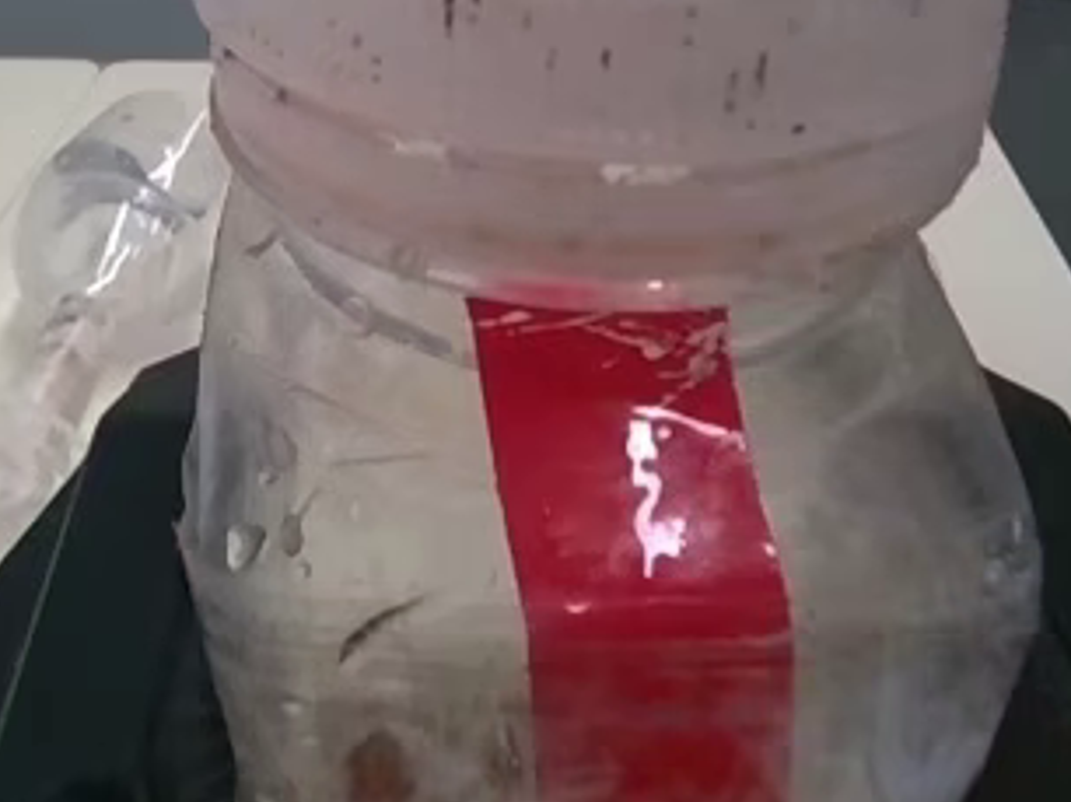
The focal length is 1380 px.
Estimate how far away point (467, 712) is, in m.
0.06
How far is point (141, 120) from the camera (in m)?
0.45
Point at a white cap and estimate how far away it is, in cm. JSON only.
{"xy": [600, 47], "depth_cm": 5.5}
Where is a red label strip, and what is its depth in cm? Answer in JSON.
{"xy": [645, 555], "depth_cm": 5.9}
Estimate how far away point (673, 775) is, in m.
0.06
